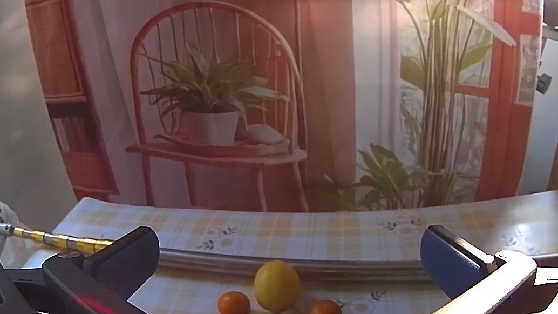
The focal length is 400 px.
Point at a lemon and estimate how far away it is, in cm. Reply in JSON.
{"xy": [277, 282], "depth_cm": 43.8}
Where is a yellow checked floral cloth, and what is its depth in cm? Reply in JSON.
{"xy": [538, 224], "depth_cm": 53.5}
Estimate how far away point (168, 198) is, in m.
1.040
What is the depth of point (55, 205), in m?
1.285
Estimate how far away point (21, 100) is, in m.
1.117
